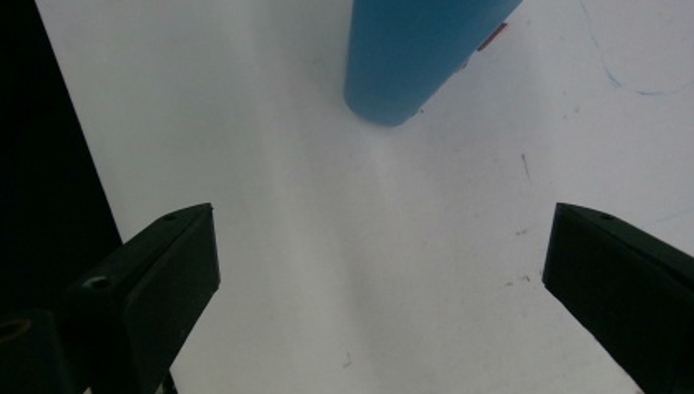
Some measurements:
- Tell me the distance from the viewpoint to the spot at (439, 118).
- roughly 21.0 cm
- Estimate the distance from the camera to the spot at (460, 122).
- roughly 21.1 cm
- Which object has the greater depth, the spot at (35, 364) or the spot at (538, 182)?
- the spot at (538, 182)
- Give an estimate of the distance between the spot at (538, 182) and the spot at (35, 364).
- roughly 22.8 cm
